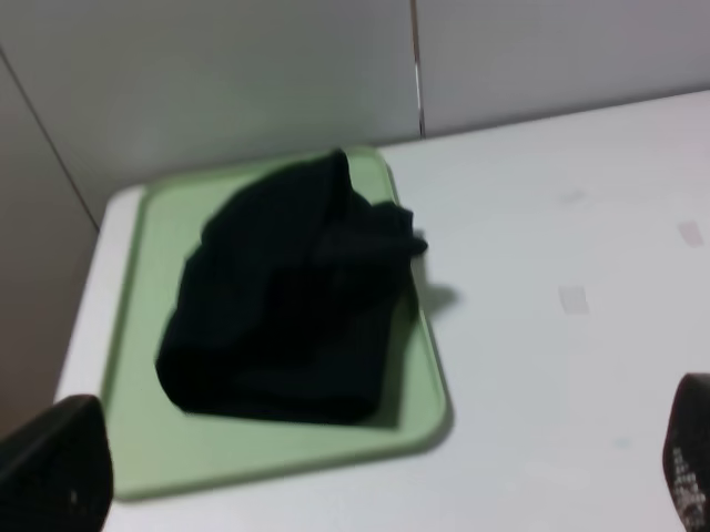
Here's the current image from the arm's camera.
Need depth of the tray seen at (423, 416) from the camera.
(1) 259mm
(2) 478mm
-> (2) 478mm
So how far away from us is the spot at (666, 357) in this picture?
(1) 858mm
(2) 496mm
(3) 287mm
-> (2) 496mm
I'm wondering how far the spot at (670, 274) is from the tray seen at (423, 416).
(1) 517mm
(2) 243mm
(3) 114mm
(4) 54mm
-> (2) 243mm
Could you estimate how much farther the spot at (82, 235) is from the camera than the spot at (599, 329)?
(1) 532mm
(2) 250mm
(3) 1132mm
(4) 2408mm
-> (2) 250mm
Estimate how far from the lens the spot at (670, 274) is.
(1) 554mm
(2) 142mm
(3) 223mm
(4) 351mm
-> (1) 554mm
